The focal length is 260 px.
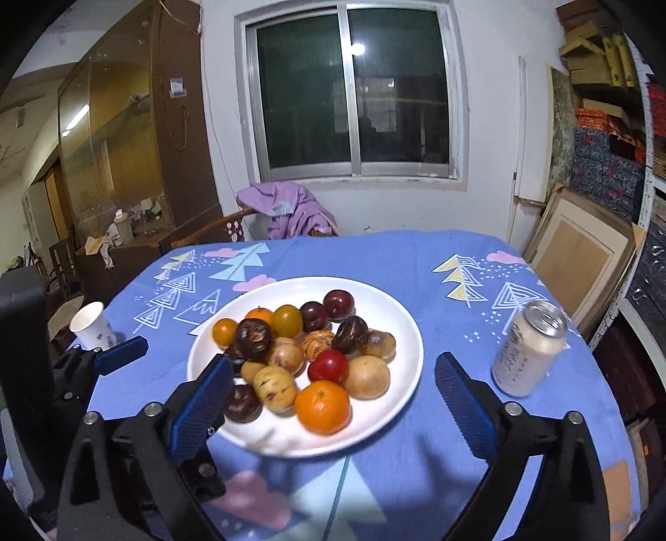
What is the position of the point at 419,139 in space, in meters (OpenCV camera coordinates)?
(0.453, -0.776, 1.164)

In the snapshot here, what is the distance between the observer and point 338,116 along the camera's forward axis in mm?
1171

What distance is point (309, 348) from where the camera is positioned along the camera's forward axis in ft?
0.838

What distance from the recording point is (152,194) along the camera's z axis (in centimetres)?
115.3

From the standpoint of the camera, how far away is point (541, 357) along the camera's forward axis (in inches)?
6.61

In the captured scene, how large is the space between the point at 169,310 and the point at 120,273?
1.086m

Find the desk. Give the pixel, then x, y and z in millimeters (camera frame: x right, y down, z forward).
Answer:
[416,258], at (151, -47, 456)

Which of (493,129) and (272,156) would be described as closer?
(493,129)

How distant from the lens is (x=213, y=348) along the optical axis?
0.282 m

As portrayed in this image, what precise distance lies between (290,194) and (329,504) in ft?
3.461

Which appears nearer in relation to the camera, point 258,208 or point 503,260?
point 503,260

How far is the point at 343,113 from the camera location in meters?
1.155

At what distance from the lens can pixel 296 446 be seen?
0.180m

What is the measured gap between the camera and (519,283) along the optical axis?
354 mm

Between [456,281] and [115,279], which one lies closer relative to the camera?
[456,281]

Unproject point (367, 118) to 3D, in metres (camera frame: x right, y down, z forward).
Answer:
(0.174, -0.871, 1.145)

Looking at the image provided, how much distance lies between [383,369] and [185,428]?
0.191m

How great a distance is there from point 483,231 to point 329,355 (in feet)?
4.464
